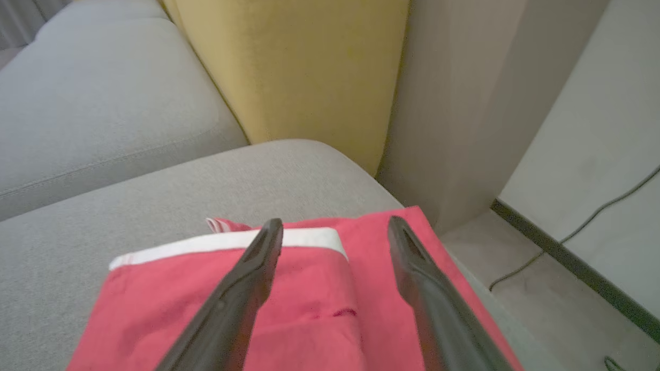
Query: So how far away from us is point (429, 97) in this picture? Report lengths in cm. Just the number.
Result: 54.1
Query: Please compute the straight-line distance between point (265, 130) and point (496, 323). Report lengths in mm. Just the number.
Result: 446
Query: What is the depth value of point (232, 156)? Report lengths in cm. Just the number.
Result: 36.4
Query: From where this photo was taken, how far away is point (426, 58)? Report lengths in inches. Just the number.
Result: 19.9
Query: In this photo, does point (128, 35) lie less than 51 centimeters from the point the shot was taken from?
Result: No.
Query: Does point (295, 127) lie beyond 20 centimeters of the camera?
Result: Yes.
